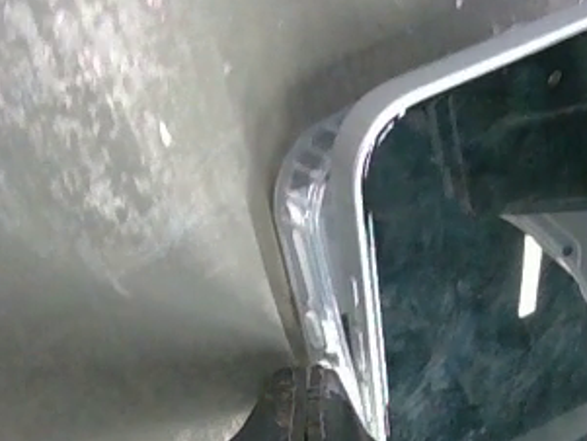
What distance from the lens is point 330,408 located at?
0.117 m

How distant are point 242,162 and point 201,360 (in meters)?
0.036

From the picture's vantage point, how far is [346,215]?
0.123 m

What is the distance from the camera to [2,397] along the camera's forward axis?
11.2 centimetres

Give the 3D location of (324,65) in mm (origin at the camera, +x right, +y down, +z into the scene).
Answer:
(5, -26, 132)

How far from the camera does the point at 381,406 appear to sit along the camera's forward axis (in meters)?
0.145

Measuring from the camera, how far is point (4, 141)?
10.1 cm

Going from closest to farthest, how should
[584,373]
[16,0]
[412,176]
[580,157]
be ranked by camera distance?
[16,0], [412,176], [580,157], [584,373]

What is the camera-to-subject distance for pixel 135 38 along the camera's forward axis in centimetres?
10.9

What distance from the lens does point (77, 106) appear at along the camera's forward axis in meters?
0.106

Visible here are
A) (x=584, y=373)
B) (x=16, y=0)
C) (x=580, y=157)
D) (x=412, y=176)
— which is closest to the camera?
(x=16, y=0)

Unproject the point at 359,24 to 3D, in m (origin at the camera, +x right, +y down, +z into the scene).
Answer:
(0.011, -0.033, 0.134)

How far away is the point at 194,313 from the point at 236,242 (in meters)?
0.014

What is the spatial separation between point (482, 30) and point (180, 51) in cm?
6.9

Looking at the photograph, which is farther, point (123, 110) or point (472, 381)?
point (472, 381)

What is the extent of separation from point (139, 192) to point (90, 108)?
15 mm

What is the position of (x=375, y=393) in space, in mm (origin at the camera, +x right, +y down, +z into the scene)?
(15, 33, 142)

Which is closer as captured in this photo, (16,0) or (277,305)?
(16,0)

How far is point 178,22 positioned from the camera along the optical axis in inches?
4.43

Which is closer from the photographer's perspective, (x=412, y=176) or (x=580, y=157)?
(x=412, y=176)

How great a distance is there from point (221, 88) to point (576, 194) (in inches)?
3.03

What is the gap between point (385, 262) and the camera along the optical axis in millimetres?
129
